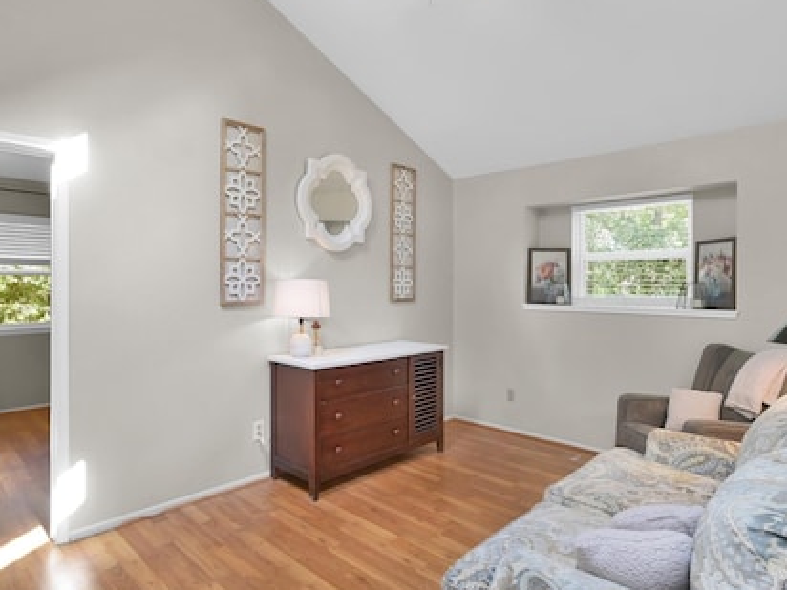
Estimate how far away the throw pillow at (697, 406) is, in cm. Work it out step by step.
Endpoints: (666, 409), (721, 409)
Physical span ≈ 30.0 cm
Span in pixels = 721 - 666 = 55 px
Focal length ≈ 510 px
Depth = focal length · physical span / span in pixels = 510 · 30.0 / 55 = 278.2 cm
